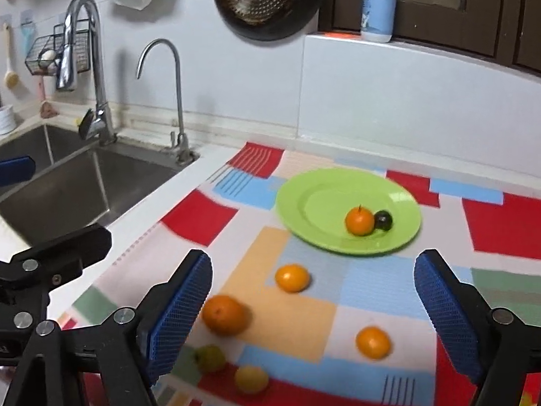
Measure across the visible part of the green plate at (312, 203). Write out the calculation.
Physical size ~ 21.4 cm
Opposite edges: (276, 202), (421, 221)
Size in pixels = sqrt((421 - 276)**2 + (221 - 202)**2) = 146 px
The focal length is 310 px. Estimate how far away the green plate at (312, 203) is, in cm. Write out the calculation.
Depth = focal length * physical size / size in pixels = 310 * 21.4 / 146 = 45.4 cm
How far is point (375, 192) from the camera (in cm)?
50.6
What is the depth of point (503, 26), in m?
0.468
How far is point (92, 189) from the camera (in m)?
0.653
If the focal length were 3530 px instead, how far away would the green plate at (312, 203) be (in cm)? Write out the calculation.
Depth = focal length * physical size / size in pixels = 3530 * 21.4 / 146 = 517.4 cm
